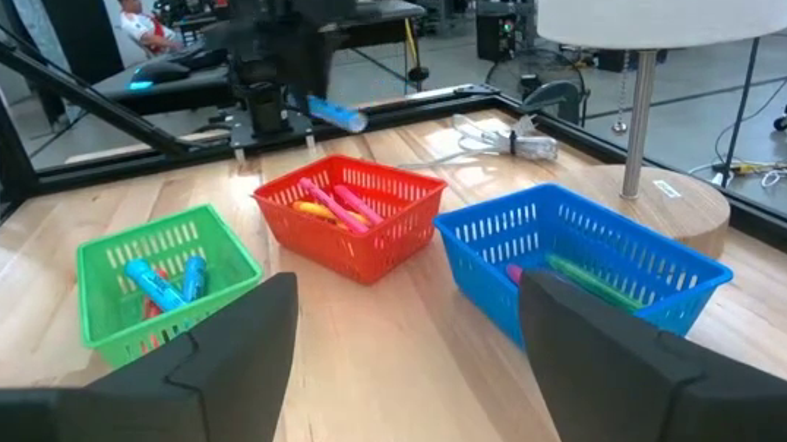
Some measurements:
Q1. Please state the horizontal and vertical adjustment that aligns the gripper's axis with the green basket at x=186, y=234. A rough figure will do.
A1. left: 17 cm, down: 12 cm

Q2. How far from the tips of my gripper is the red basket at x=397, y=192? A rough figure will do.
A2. 35 cm

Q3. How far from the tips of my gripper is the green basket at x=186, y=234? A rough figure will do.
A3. 36 cm

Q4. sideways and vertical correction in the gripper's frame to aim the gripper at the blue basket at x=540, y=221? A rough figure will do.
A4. right: 13 cm, down: 9 cm

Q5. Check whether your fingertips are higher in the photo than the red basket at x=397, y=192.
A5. no

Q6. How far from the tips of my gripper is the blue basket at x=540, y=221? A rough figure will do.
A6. 31 cm

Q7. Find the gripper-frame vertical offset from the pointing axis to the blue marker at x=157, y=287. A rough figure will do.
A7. down: 13 cm

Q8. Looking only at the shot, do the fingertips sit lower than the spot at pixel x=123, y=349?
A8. no

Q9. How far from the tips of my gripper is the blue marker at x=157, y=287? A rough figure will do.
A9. 31 cm

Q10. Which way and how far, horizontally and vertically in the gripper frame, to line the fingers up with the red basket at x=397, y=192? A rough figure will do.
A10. right: 2 cm, down: 9 cm

